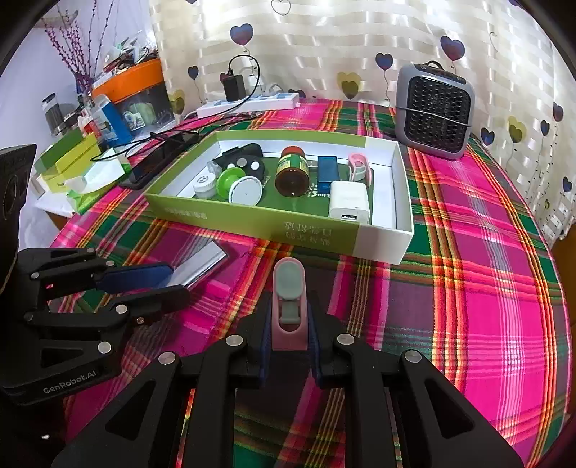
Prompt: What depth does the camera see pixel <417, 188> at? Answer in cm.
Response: roughly 20.8 cm

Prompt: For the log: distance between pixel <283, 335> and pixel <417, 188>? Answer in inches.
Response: roughly 8.2 in

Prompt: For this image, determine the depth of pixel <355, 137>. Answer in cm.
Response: roughly 22.3 cm

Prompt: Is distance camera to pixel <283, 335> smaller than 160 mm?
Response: yes

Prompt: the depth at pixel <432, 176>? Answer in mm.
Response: roughly 221 mm

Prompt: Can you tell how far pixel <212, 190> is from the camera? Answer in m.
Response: roughly 0.216 m

